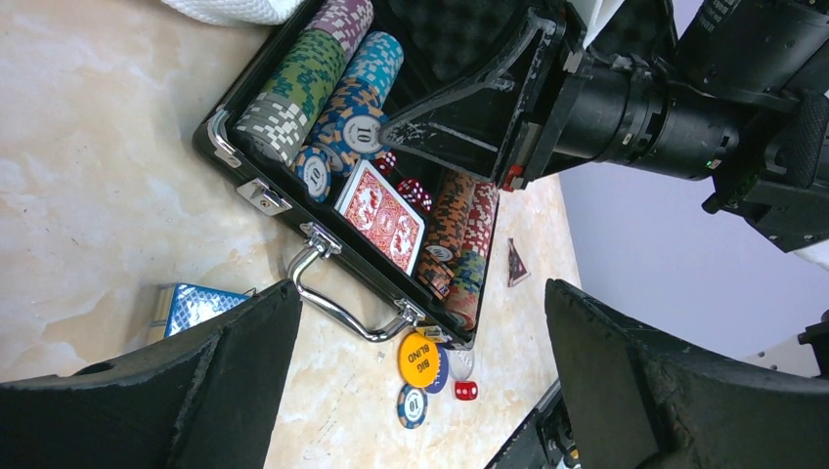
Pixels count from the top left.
In the left-right direction, how far is the case handle seen at (324, 246) from the fingers?
Left: 6.5cm
Need the left-right offset of the chip seen at (413, 400) wrt the fingertips.
Left: 0.7cm
If we only count the gripper's forward direction, how far is the case handle seen at (324, 246) from the fingertips?
About 9.5cm
Camera-to-chip seen at (413, 400) range?
About 37.3cm
